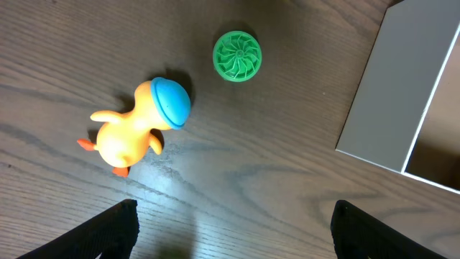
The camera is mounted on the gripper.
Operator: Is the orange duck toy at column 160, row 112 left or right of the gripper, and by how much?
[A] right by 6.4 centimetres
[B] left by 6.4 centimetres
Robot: B
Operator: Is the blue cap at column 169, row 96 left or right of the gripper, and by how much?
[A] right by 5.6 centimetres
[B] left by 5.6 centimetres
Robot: B
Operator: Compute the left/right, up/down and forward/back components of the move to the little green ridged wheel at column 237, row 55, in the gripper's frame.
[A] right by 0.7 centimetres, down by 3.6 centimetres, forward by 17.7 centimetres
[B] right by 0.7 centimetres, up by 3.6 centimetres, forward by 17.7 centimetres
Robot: B
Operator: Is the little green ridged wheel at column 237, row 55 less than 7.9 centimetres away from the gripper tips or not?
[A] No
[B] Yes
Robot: A
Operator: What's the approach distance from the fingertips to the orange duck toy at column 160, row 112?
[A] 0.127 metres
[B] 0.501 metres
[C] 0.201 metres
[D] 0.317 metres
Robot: A
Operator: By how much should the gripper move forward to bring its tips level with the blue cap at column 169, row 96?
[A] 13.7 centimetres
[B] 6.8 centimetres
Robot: A
